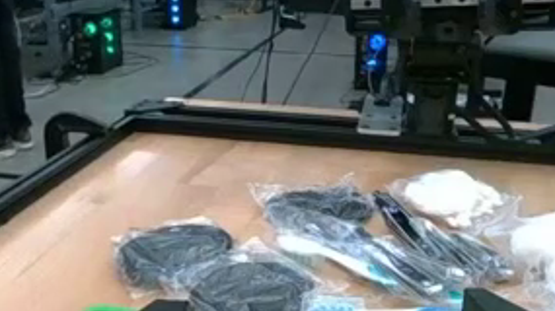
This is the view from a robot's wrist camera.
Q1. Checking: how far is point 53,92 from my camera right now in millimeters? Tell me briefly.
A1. Around 4339 millimetres.

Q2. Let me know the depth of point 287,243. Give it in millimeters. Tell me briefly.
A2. 485 millimetres from the camera.

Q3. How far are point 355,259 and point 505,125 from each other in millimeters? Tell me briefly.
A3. Approximately 373 millimetres.

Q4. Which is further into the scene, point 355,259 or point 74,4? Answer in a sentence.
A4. That would be point 74,4.

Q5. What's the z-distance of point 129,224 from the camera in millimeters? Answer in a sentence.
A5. I'd say 541 millimetres.

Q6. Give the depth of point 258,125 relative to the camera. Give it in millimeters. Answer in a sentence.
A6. The camera is 788 millimetres from point 258,125.

